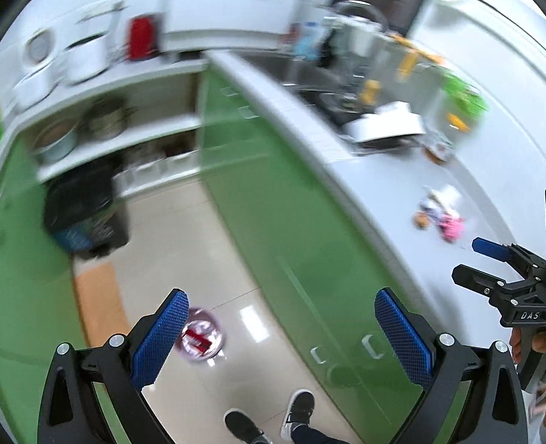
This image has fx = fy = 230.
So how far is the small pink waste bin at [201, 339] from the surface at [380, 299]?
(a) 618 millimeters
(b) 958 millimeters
(b) 958 millimeters
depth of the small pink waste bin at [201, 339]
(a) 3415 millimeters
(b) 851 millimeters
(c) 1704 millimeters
(b) 851 millimeters
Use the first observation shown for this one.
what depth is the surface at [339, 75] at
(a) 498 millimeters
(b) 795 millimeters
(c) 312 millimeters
(b) 795 millimeters
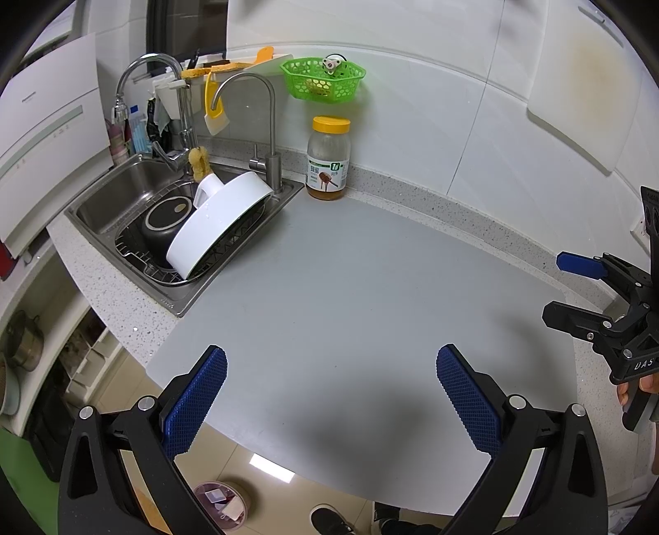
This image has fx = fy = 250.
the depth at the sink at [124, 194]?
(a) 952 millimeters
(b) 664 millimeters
(b) 664 millimeters
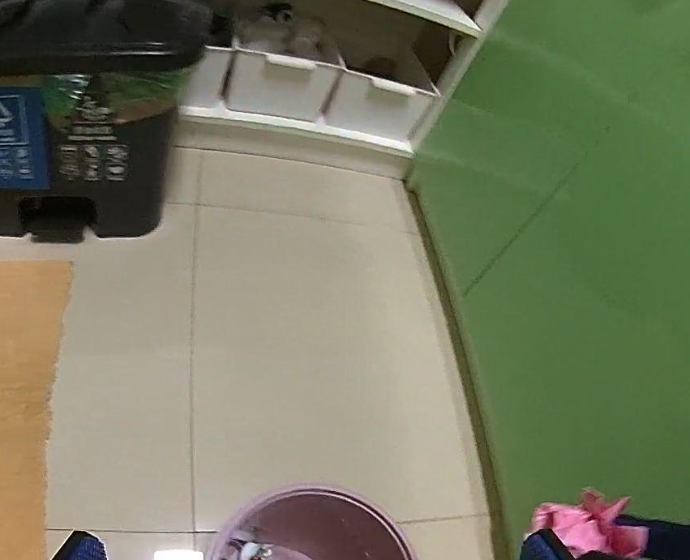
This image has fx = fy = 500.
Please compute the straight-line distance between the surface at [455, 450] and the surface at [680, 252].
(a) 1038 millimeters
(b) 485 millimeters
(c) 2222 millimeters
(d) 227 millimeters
(b) 485 millimeters
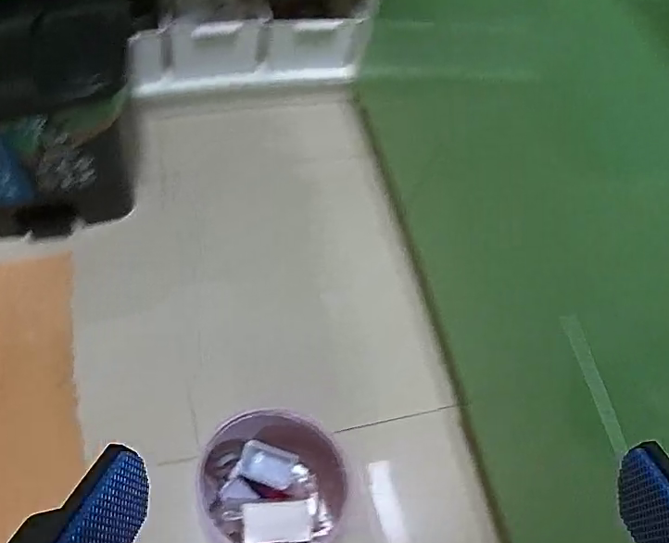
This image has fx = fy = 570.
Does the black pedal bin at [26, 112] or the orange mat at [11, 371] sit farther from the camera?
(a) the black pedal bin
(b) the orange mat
(b) the orange mat
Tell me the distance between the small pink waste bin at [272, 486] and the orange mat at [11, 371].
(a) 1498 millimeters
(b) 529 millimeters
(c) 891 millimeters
(b) 529 millimeters
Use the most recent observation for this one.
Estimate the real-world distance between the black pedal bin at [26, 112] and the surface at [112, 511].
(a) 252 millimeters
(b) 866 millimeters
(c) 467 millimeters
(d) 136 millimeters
(b) 866 millimeters
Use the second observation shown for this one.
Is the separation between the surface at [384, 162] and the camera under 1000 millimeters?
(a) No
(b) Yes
(b) Yes
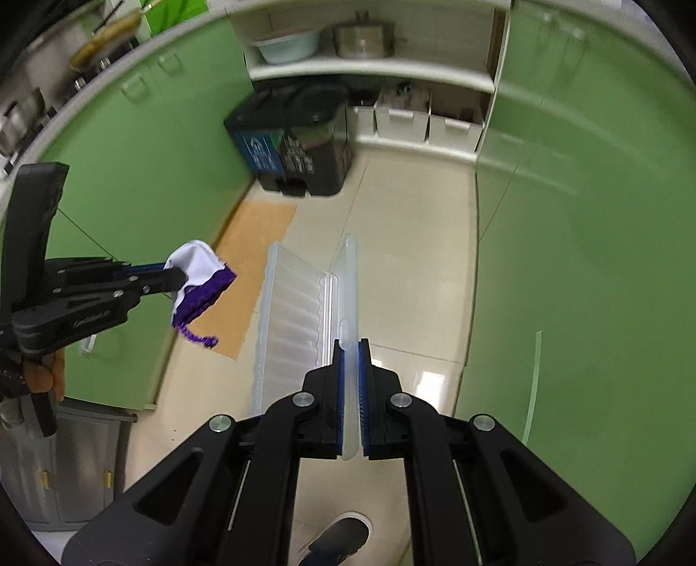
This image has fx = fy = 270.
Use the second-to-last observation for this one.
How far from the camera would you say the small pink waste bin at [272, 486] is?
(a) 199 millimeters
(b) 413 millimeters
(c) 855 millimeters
(c) 855 millimeters
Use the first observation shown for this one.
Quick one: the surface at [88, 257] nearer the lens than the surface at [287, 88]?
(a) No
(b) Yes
(a) No
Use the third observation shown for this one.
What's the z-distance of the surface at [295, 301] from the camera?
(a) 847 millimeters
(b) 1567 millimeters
(a) 847 millimeters
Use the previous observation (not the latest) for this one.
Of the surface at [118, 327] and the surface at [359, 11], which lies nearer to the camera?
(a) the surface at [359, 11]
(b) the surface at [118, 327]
(b) the surface at [118, 327]
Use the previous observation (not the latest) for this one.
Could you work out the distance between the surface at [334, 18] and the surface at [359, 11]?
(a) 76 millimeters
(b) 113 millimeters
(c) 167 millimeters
(a) 76 millimeters
